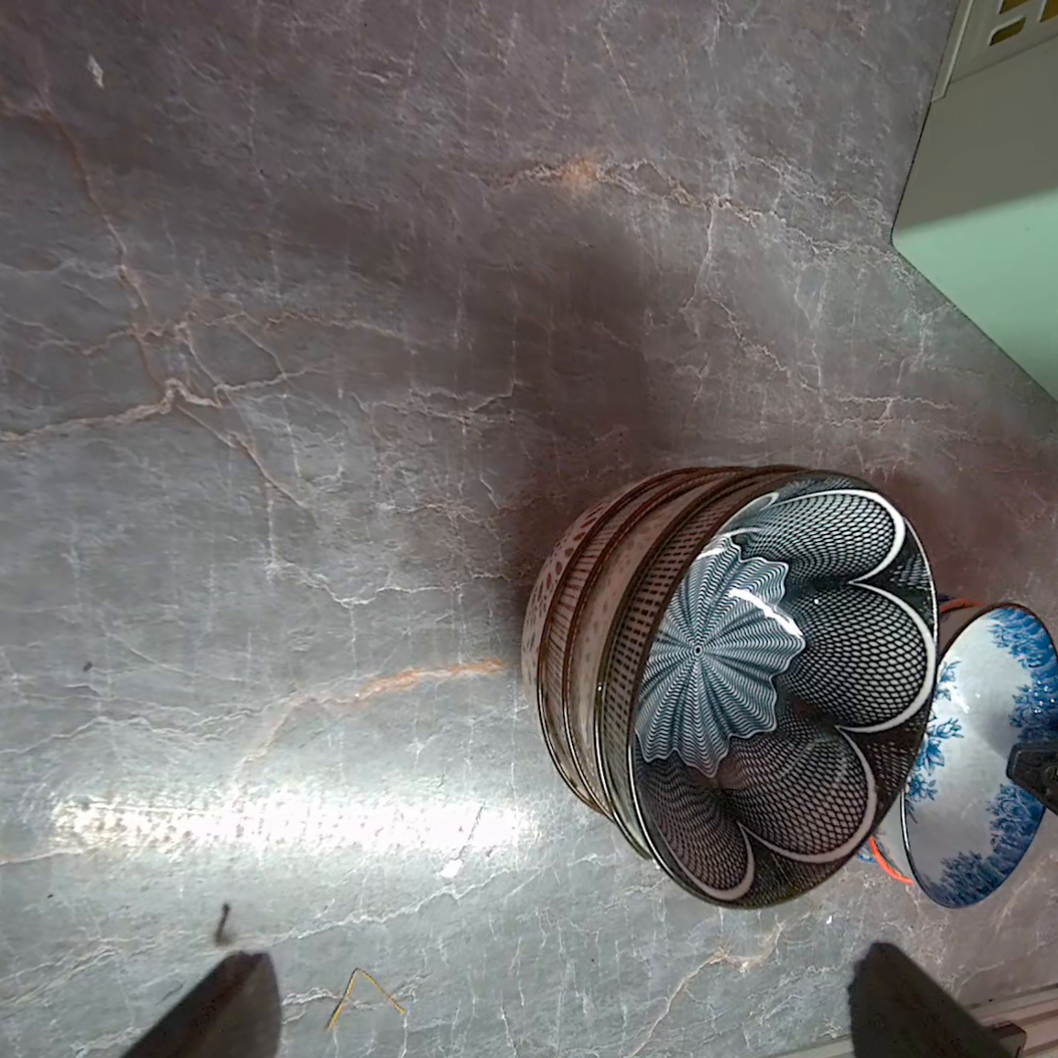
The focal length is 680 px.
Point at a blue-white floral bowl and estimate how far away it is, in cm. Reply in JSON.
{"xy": [973, 817], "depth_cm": 30.8}
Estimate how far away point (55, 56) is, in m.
0.164
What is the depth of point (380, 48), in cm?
19.9
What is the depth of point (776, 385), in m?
0.303
